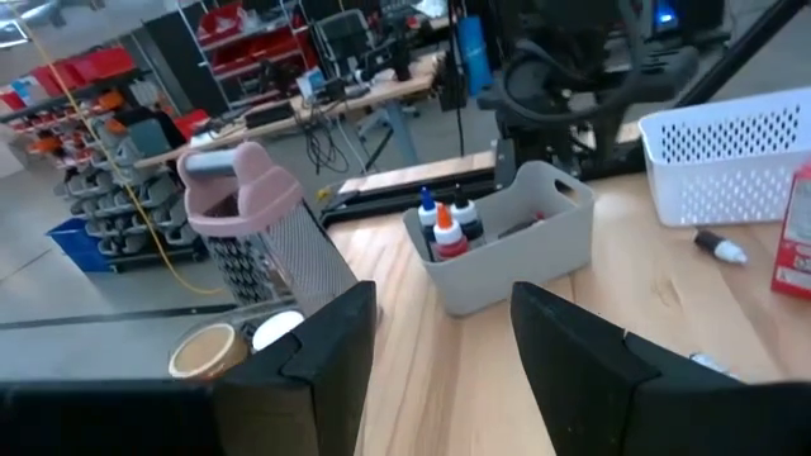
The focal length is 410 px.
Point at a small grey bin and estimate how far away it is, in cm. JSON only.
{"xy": [541, 252], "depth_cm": 42.2}
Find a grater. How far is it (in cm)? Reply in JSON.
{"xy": [276, 257], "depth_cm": 38.0}
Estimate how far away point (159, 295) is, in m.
2.583
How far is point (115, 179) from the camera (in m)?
2.481
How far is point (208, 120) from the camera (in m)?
2.455
